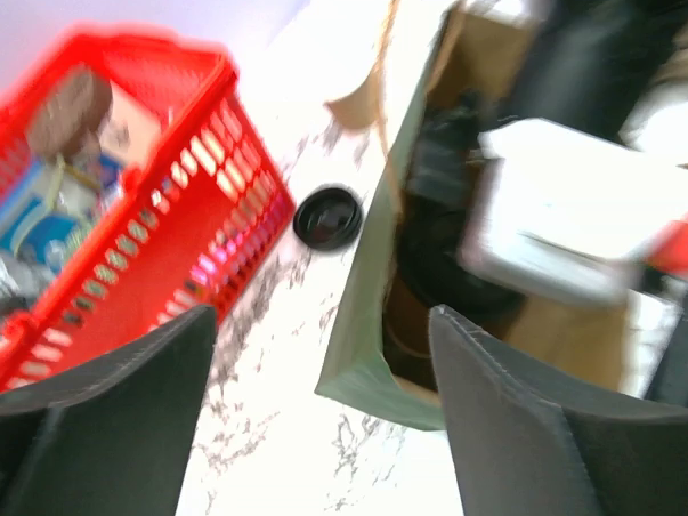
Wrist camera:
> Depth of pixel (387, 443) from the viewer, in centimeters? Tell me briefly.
Pixel (387, 443) sits 44.0 centimeters from the camera.
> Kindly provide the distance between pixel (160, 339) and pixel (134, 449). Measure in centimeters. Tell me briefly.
Pixel (160, 339) and pixel (134, 449) sit about 2.6 centimeters from each other.
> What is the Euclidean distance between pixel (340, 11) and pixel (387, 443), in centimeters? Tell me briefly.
distance from pixel (340, 11) to pixel (387, 443) is roughly 71.4 centimeters
